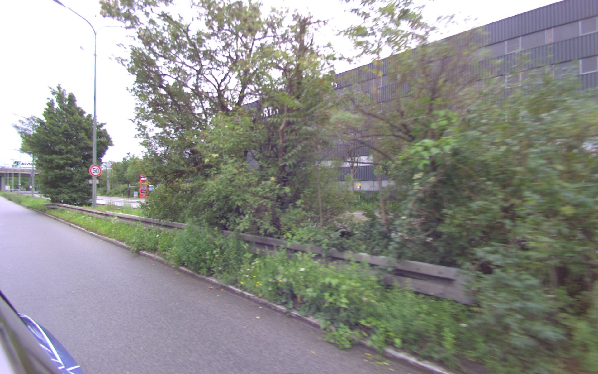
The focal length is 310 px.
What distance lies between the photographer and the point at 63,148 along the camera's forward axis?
18797 mm

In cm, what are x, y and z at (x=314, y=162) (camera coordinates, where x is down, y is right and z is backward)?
(-36, 32, -485)

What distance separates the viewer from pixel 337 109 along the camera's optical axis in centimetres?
361

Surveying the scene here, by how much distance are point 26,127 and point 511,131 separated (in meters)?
26.0

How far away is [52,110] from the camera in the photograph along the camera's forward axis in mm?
20023

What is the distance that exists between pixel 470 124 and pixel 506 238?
3.88 feet

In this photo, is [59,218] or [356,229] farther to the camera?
[59,218]

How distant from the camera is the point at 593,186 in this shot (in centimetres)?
232

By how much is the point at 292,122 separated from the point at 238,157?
1139 mm

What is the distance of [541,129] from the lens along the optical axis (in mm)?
2830

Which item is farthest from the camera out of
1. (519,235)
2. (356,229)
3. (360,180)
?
(360,180)

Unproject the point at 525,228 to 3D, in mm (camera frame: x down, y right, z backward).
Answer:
(320, 1801, -2418)

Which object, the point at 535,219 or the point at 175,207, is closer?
the point at 535,219

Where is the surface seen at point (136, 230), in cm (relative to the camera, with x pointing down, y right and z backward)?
(115, -422, -831)

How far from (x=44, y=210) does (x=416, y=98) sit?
79.3ft

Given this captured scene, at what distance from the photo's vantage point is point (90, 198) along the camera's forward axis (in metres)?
20.0

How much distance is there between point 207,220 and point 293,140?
8.86ft

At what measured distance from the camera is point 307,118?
15.5 feet

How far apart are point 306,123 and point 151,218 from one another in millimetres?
5527

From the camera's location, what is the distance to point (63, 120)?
2002cm

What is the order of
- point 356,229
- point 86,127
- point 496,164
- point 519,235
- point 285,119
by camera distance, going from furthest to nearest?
point 86,127, point 356,229, point 285,119, point 496,164, point 519,235

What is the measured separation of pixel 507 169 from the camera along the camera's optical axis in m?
2.80

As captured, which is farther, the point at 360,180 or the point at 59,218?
the point at 59,218
